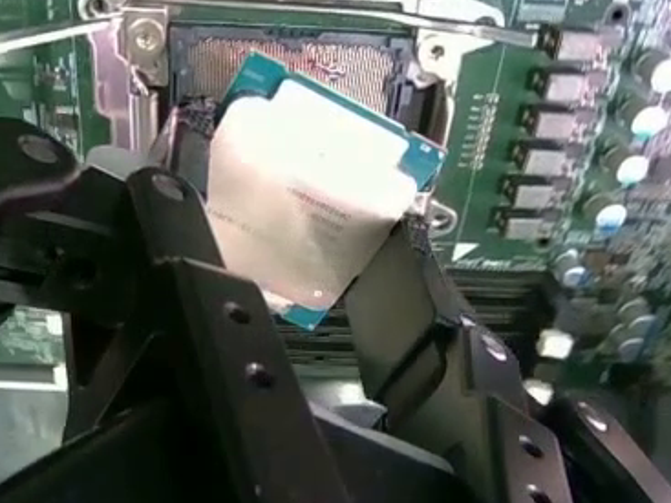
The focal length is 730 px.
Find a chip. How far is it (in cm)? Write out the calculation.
Location: (324, 178)
Edge pixels: (208, 148), (382, 242)
Size in the image = sqrt((382 - 208)**2 + (242 - 148)**2) = 198 px
Real size ~ 4.3 cm
Depth = focal length * real size / size in the image = 730 * 4.3 / 198 = 15.9 cm
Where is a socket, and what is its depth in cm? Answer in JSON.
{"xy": [337, 59], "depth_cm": 17.8}
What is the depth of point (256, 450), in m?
0.069
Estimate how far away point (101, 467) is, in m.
0.069
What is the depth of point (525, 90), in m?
0.185
